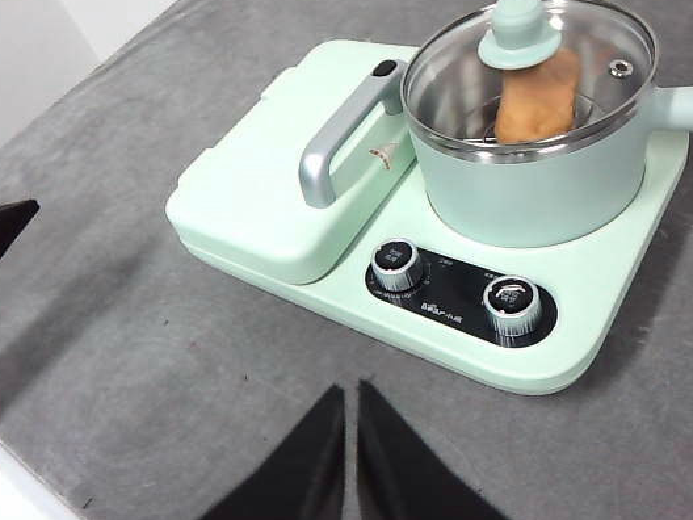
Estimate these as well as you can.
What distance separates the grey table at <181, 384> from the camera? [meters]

0.480 meters, roughly.

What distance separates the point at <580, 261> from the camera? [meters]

0.381 meters, roughly.

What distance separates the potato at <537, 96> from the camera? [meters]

0.372 meters, roughly.

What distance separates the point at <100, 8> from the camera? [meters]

1.383 meters, roughly.

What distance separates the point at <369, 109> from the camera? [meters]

0.445 meters, roughly.

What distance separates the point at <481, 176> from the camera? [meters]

0.366 meters, roughly.

